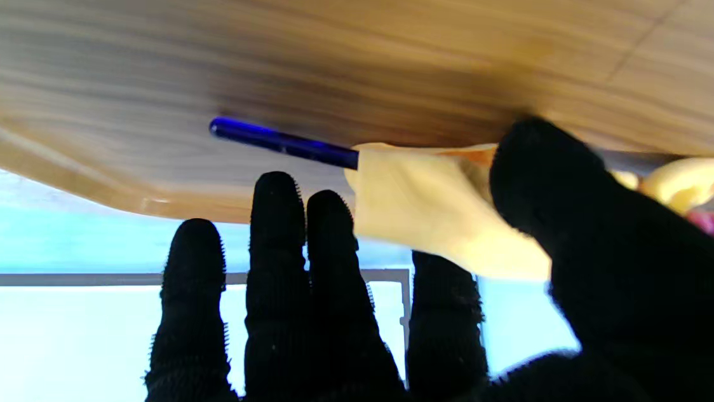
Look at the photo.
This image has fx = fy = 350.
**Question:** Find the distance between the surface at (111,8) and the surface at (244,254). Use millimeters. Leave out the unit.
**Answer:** 289

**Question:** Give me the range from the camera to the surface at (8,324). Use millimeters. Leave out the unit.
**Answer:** 310

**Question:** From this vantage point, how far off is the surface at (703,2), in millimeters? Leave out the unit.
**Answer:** 47

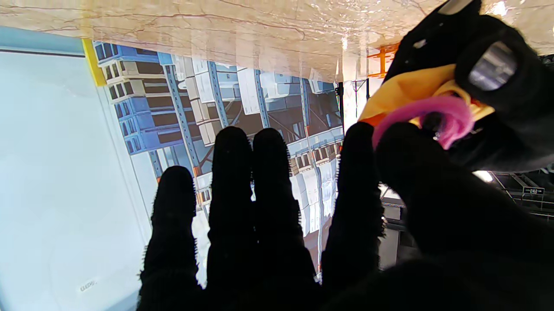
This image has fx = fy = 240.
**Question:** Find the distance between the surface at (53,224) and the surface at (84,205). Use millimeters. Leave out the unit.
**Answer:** 37

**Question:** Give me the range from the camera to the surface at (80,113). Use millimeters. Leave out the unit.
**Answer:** 324

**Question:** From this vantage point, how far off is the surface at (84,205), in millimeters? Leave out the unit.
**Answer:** 323

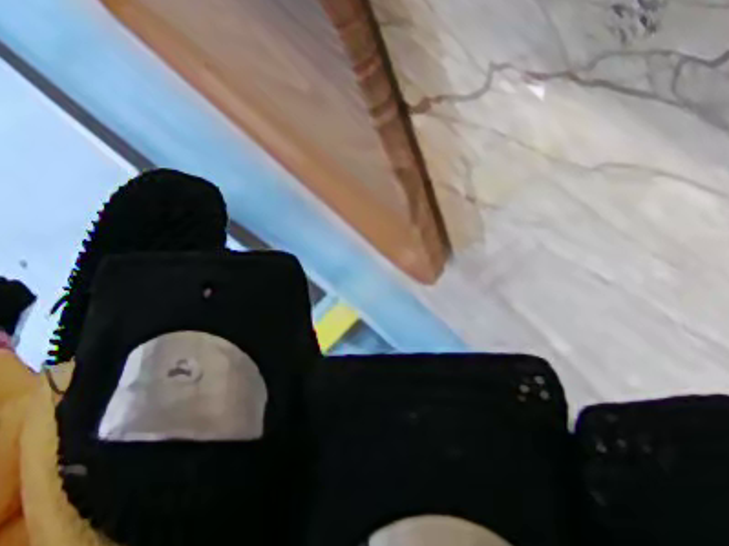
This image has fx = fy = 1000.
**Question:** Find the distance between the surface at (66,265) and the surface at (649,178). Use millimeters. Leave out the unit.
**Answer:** 480

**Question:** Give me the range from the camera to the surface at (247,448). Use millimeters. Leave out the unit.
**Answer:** 70

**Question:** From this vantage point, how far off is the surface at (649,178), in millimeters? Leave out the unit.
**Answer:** 246

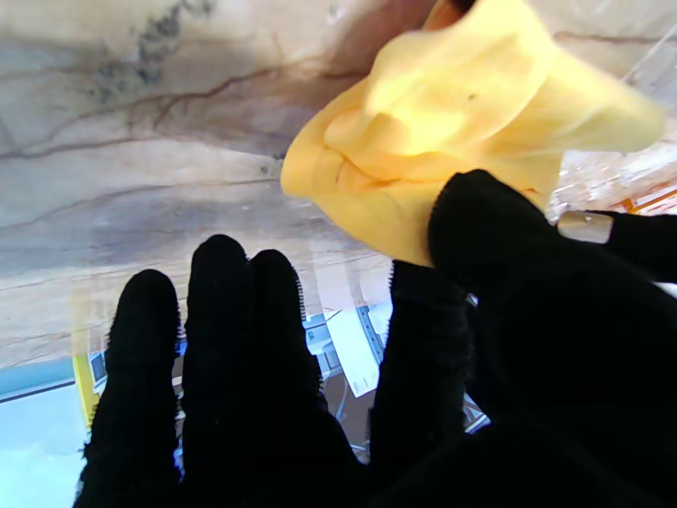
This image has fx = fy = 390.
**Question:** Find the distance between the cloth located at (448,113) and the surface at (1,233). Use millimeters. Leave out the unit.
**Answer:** 137

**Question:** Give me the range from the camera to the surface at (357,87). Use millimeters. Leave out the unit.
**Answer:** 93

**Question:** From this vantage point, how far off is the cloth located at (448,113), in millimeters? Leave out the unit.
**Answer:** 100

